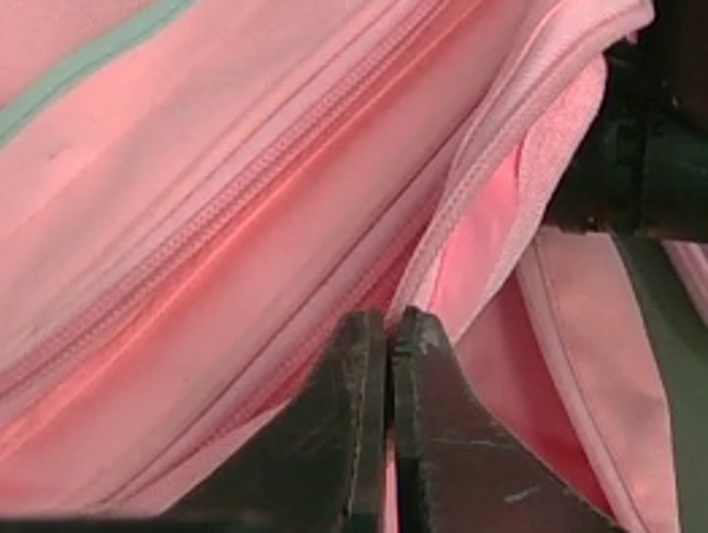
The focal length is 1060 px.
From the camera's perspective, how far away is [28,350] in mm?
211

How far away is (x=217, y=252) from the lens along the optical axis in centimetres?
23.1

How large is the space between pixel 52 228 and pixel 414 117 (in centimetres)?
8.3

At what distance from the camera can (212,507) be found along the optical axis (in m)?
0.08

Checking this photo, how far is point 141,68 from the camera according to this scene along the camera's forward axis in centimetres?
24.2

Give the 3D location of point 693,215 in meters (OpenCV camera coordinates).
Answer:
(0.093, -0.014, 0.287)

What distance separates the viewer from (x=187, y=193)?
8.80 inches

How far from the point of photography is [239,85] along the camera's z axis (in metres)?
0.24

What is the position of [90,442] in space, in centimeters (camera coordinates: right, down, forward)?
(-5.3, 3.5, 21.7)

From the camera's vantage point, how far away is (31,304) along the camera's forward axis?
217 millimetres

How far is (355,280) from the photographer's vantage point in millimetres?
223

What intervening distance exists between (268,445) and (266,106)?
14.3 cm

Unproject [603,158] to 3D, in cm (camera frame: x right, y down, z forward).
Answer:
(6.9, -3.0, 28.8)

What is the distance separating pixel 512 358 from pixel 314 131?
15.9 centimetres

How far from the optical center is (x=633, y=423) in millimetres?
359

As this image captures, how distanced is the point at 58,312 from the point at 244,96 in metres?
0.06
